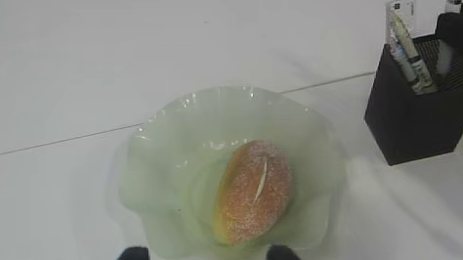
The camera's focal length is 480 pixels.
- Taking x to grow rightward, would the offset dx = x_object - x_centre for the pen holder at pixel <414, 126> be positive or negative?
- positive
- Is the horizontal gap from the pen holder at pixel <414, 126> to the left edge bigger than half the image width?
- yes
